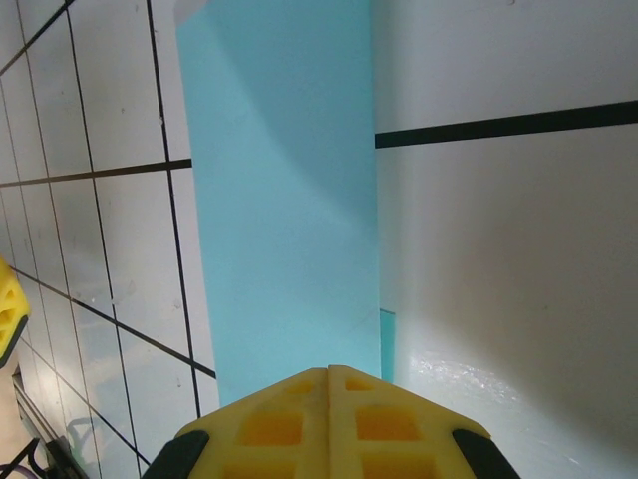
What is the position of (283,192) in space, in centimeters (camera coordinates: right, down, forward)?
(-1.2, -1.8, 13.5)

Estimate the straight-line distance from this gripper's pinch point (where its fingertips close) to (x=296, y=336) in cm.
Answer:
5.1

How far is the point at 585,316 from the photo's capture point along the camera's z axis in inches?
3.19

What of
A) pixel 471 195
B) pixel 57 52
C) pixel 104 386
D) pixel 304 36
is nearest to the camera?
pixel 471 195

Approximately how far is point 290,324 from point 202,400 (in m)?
0.09

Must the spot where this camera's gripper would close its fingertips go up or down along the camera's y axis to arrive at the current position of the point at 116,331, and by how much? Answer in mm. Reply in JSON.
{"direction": "down", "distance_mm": 27}

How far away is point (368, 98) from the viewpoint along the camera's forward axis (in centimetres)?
10.6

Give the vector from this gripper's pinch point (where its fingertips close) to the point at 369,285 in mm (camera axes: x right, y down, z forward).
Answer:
(13, -22, 24)

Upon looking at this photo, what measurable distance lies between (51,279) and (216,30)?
1.070 feet

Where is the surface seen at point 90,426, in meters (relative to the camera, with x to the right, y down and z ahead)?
(-0.212, 0.169, 0.361)

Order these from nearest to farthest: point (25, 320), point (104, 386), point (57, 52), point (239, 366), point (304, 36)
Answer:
1. point (304, 36)
2. point (239, 366)
3. point (25, 320)
4. point (57, 52)
5. point (104, 386)

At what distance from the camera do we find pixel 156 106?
18.3 cm

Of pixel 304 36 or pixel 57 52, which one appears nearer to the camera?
pixel 304 36

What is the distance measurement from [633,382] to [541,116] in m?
0.06

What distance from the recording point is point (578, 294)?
8.1cm

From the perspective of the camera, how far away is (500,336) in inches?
3.69

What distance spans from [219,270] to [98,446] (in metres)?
0.30

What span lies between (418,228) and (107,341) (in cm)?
27.0

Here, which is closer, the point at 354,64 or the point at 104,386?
the point at 354,64

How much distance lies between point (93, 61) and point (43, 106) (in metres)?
0.11

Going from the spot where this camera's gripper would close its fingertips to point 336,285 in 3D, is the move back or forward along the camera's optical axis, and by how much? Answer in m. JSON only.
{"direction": "forward", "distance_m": 0.033}

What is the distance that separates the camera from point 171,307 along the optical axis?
0.679 ft

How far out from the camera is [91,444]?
0.37 metres

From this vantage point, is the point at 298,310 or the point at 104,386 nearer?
the point at 298,310

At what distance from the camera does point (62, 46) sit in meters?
0.25

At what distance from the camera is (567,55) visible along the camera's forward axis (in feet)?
0.25

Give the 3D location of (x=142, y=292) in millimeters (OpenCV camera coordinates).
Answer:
(-104, 29, 230)
